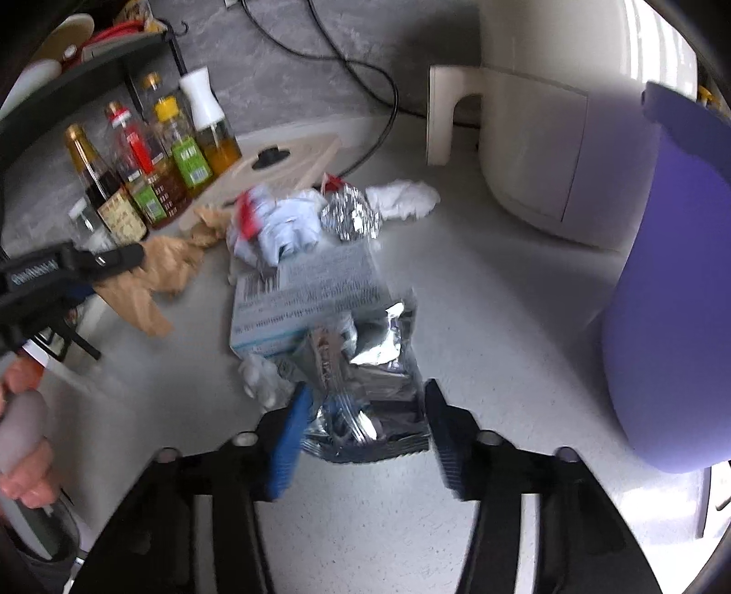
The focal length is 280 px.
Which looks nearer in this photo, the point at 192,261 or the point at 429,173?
the point at 192,261

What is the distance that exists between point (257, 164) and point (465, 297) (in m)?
0.318

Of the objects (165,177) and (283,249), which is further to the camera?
(165,177)

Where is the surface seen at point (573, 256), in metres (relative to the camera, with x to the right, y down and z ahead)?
(0.178, -0.049, 0.189)

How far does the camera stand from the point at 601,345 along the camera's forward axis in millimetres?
141

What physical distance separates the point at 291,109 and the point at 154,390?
16.57 inches

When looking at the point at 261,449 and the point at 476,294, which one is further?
the point at 476,294

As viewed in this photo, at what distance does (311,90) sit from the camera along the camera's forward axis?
31.4cm

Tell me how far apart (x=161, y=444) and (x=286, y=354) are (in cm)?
12.7

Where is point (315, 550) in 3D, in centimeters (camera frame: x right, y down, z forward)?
(-2.6, 12.3, 10.5)

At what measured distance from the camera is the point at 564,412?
12.5 centimetres

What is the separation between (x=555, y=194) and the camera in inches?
6.58

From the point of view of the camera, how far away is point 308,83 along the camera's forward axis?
30.4cm

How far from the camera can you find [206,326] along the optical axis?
8.11 inches

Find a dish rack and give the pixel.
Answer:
(77, 60)

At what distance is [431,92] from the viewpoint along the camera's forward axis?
0.190 m

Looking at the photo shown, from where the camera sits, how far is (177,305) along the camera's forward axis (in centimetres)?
22.9

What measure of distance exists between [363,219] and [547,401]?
178 millimetres
